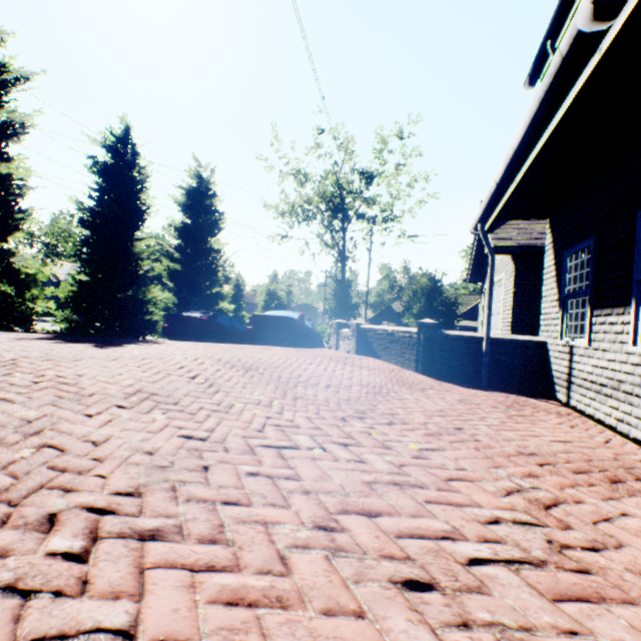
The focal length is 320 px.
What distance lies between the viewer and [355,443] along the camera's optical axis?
9.41ft

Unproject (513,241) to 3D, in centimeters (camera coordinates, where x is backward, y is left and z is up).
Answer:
(-878, -528, 215)

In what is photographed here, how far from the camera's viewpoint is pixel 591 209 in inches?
191

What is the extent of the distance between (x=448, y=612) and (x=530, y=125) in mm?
4169

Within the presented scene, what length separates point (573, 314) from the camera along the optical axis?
554cm

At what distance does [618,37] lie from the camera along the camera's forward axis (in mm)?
2307

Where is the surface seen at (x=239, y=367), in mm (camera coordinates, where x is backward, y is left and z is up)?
(-5469, 1376, -795)

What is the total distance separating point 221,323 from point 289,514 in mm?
12471

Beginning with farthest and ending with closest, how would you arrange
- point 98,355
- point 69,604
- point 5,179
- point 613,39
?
point 5,179, point 98,355, point 613,39, point 69,604

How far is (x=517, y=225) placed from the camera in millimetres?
9539

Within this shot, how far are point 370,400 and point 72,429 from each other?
3.26m

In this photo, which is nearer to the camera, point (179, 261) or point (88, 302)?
point (88, 302)

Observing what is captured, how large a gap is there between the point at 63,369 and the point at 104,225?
501 inches

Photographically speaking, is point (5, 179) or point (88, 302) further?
point (88, 302)

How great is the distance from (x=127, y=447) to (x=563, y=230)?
722 centimetres

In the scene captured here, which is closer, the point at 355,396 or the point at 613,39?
the point at 613,39

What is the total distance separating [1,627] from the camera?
1.06 m

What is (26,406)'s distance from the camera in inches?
117

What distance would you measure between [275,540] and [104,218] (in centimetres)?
1732

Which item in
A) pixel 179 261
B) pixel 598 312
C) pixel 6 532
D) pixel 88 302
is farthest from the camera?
pixel 179 261

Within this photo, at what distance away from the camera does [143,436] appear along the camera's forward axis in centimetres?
259

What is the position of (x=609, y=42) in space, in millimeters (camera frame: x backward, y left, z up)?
(-2354, -2122, 2041)

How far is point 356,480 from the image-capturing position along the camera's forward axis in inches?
87.3
